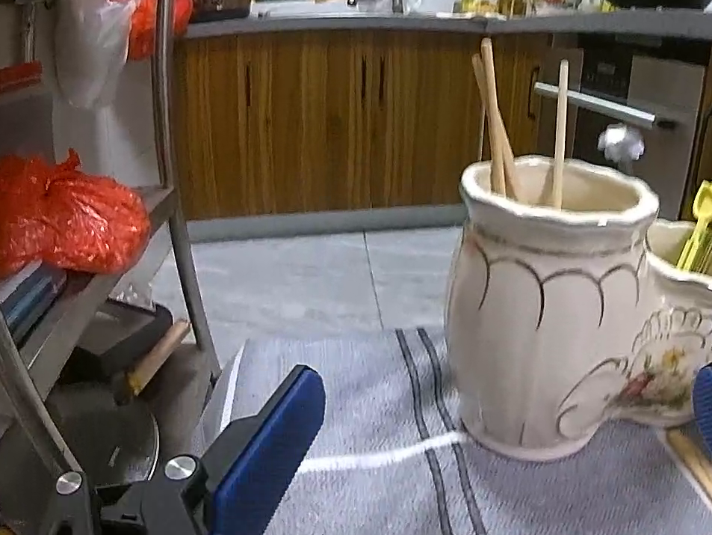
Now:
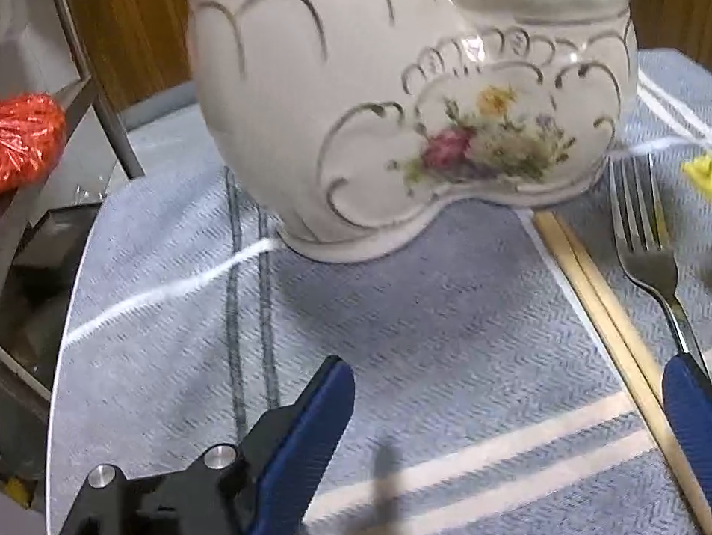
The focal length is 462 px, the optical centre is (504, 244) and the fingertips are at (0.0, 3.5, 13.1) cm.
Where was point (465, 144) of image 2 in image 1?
[644, 385]
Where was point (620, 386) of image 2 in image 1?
out of view
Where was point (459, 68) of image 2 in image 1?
[657, 334]
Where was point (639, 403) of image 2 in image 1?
out of view
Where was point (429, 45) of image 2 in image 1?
[647, 318]
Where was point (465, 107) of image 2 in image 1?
[654, 360]
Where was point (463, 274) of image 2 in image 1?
[625, 475]
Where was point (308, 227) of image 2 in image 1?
[522, 434]
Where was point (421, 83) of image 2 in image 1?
[640, 345]
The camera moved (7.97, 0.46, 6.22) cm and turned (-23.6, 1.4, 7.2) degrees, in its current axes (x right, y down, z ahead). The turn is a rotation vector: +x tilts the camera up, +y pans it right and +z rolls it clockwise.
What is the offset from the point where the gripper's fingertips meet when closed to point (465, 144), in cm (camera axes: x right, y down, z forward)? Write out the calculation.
Same point in image 1: (644, 385)
Lens distortion: too large to triangulate
Depth by eye ≈ 15.9 cm
Right of the camera = (x − centre x) × depth / focal length = (465 − 504) × 15.9 / 462 = -1.3 cm
Down from the camera = (y − centre y) × depth / focal length = (144 − 244) × 15.9 / 462 = -3.4 cm
From the fingertips = (right, down, depth) − fingertips = (-1.3, -3.4, 15.9) − (0.0, 3.5, 13.1) = (-1.3, -6.9, 2.8) cm
Between the fingers? no
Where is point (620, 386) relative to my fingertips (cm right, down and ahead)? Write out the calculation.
Same point in image 1: out of view, so can't triangulate
Depth by eye ≈ 14.1 cm
Right of the camera ≈ 3.8 cm
Down from the camera ≈ 4.6 cm
From the fingertips = (right, down, depth) − fingertips = (3.8, 4.6, 14.1) − (0.0, 3.5, 13.1) = (3.8, 1.1, 1.0) cm
Between the fingers? maybe
